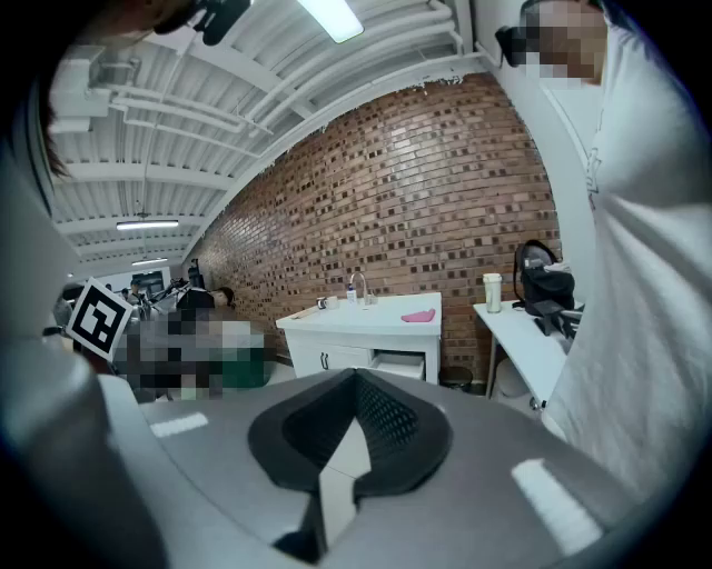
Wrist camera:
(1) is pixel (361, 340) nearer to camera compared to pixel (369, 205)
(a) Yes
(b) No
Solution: a
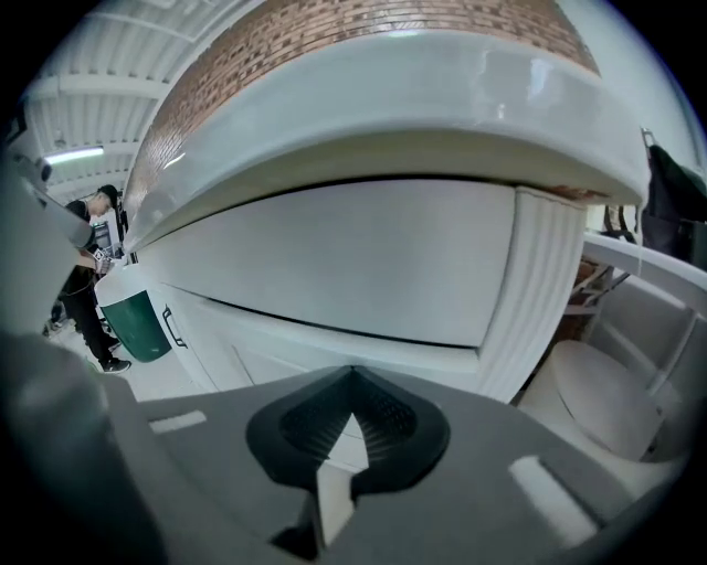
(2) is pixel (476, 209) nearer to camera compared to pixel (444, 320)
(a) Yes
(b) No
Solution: a
